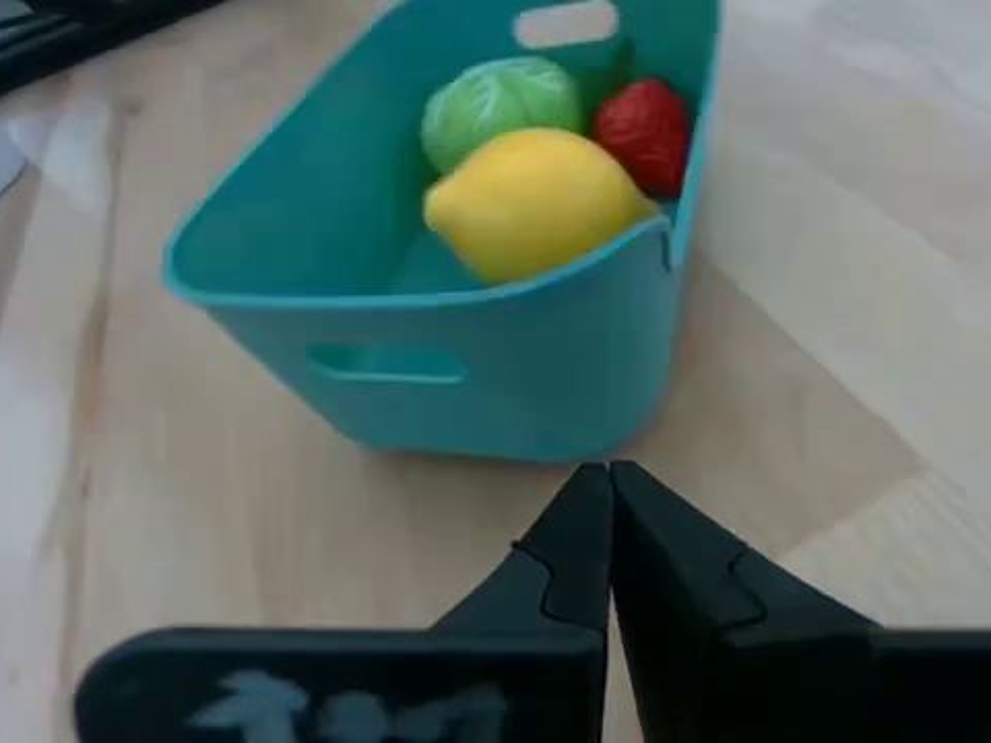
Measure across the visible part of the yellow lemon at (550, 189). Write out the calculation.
Real size ≈ 4.3 cm
Edge pixels: (456, 250), (607, 153)
Size in pixels = sqrt((607 - 456)^2 + (250 - 153)^2) = 179 px
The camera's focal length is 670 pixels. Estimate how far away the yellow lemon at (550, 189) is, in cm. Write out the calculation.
Depth = focal length * real size / size in pixels = 670 * 4.3 / 179 = 16.1 cm
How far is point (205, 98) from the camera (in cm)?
37.5
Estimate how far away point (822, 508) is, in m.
0.134
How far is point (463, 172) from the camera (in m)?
0.160
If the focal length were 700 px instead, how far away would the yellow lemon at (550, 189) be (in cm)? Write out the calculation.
Depth = focal length * real size / size in pixels = 700 * 4.3 / 179 = 16.8 cm
